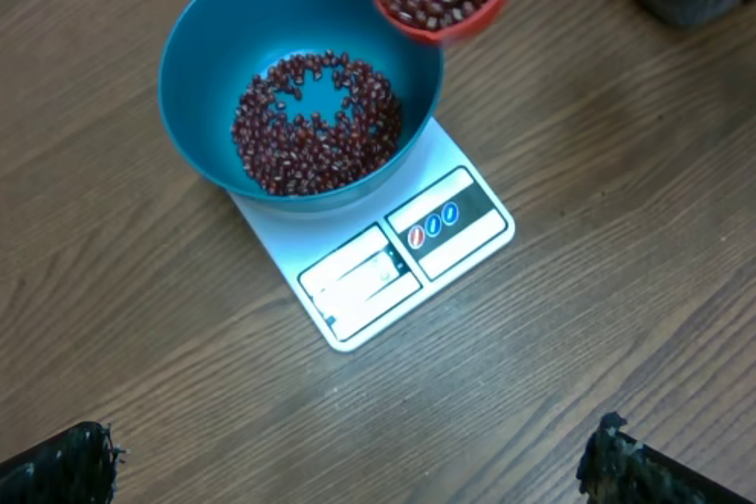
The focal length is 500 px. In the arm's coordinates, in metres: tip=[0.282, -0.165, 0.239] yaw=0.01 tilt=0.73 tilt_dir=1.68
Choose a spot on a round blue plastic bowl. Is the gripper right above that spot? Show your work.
Round blue plastic bowl: pixel (232, 37)
Spot straight below the gripper: (384, 424)
Offset right in the image ≈ -0.098 m
Offset up in the image ≈ 0.252 m
Image right, in the arm's axes = (cos(yaw), sin(yaw)) = (cos(0.01), sin(0.01)) = (1.000, 0.010)
Image up, in the arm's axes = (-sin(yaw), cos(yaw)) = (-0.010, 1.000)
Move = offset right × image right + offset up × image up = -0.098 × (1.000, 0.010) + 0.252 × (-0.010, 1.000) = (-0.101, 0.251) m
Target = tip + move = (0.282, -0.165) + (-0.101, 0.251) = (0.181, 0.086) m
Distance to move = √((-0.101)² + 0.251²) = 0.271 m
Lined up (within 0.02 m)? 0.271 ≥ 0.02, so no
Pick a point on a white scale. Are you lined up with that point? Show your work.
White scale: pixel (371, 254)
Spot straight below the gripper: (384, 424)
Offset right in the image ≈ -0.007 m
Offset up in the image ≈ 0.114 m
Image right, in the arm's axes = (cos(yaw), sin(yaw)) = (cos(0.01), sin(0.01)) = (1.000, 0.010)
Image up, in the arm's axes = (-sin(yaw), cos(yaw)) = (-0.010, 1.000)
Move = offset right × image right + offset up × image up = -0.007 × (1.000, 0.010) + 0.114 × (-0.010, 1.000) = (-0.008, 0.114) m
Target = tip + move = (0.282, -0.165) + (-0.008, 0.114) = (0.274, -0.051) m
Distance to move = √((-0.008)² + 0.114²) = 0.114 m
Lined up (within 0.02 m)? 0.114 ≥ 0.02, so no
